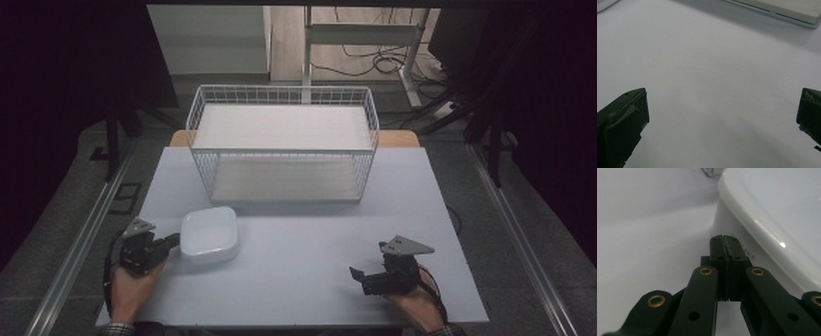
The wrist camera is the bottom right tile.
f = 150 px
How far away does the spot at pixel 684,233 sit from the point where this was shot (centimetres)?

That's 14.7 centimetres.

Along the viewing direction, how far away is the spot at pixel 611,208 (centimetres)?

14.7 centimetres, roughly.

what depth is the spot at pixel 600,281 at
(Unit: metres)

0.114 metres.

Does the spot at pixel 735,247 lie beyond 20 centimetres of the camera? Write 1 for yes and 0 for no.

0

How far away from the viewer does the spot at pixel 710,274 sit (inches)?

Approximately 3.0 inches.

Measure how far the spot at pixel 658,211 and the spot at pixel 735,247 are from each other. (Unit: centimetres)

Roughly 9.7 centimetres.

